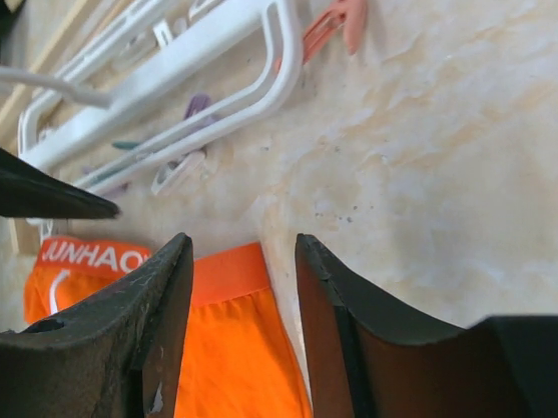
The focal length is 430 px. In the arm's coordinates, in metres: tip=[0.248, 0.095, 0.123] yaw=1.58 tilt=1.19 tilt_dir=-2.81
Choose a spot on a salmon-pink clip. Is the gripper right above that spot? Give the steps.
Salmon-pink clip: at (344, 13)
Spot straight below the gripper: (378, 252)
Gap right in the picture ≈ -0.002 m
Gap up in the picture ≈ 0.133 m
Picture right, in the arm's axes = (cos(yaw), sin(yaw)) = (cos(1.58), sin(1.58)) = (-0.009, 1.000)
Picture up, in the arm's axes = (-sin(yaw), cos(yaw)) = (-1.000, -0.009)
Move = gap right × picture right + gap up × picture up = -0.002 × (-0.009, 1.000) + 0.133 × (-1.000, -0.009) = (-0.133, -0.003) m
Target = tip + move = (0.248, 0.095) + (-0.133, -0.003) = (0.115, 0.092) m
Length of the move = √((-0.133)² + (-0.003)²) = 0.133 m
Lined up (within 0.02 m)? 0.133 ≥ 0.02, so no
